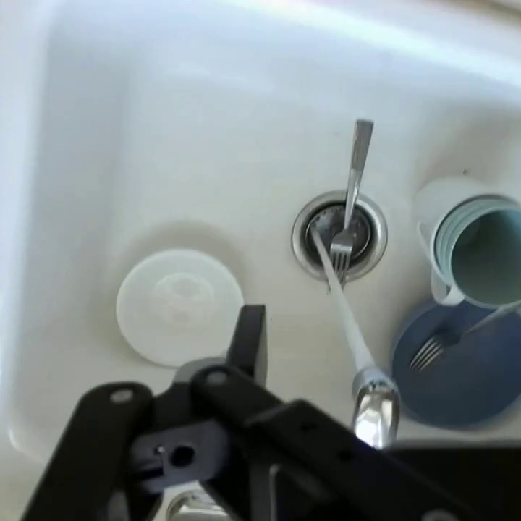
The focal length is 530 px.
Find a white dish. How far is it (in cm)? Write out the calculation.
Pixel: (181, 307)
Edges: (157, 363), (197, 251)
Size in pixels = √((197 - 157)² + (363 - 251)²) = 119 px
Actual size ≈ 14.4 cm
Distance from the camera = focal length × actual size / size in pixels = 530 × 14.4 / 119 = 64.1 cm
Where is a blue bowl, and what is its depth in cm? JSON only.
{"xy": [466, 384], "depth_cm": 66.5}
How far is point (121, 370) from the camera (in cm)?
61.7
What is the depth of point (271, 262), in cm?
61.5
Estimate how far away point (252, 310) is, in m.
0.152
